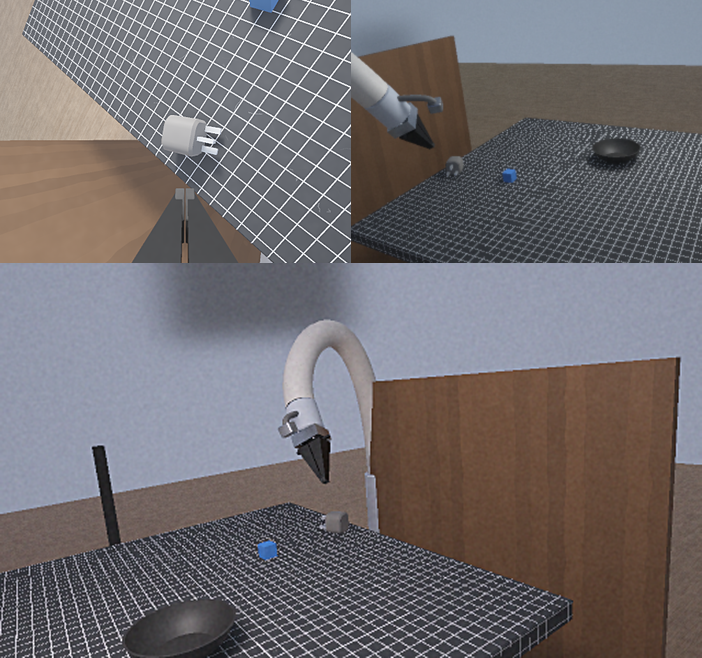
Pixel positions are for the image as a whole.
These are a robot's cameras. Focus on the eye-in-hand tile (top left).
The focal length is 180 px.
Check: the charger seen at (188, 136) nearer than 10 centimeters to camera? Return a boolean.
false
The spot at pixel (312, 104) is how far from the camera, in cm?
16.2 centimeters
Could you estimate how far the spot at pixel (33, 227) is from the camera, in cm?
38.5 centimeters
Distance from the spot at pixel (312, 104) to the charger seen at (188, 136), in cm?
12.0 centimeters
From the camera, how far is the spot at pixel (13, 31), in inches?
73.3 inches
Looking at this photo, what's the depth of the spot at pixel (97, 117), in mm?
1259 millimeters
